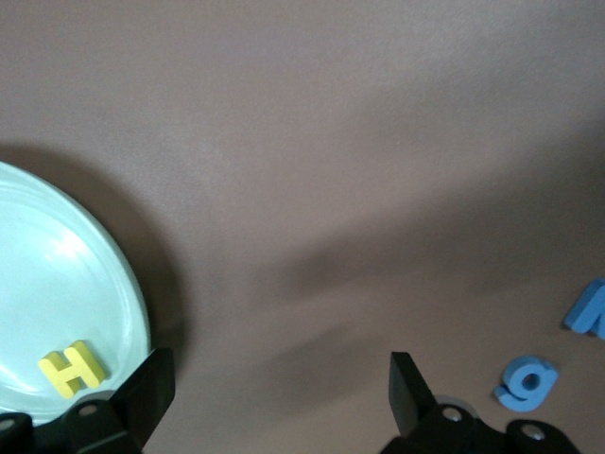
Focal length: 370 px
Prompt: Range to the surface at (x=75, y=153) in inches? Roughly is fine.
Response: 8

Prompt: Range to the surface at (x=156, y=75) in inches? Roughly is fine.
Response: 8

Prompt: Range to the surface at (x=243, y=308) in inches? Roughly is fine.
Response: 9

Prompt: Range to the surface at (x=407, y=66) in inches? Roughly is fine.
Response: 7

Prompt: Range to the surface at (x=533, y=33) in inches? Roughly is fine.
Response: 7

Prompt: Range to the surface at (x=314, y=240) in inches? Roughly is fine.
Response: 8

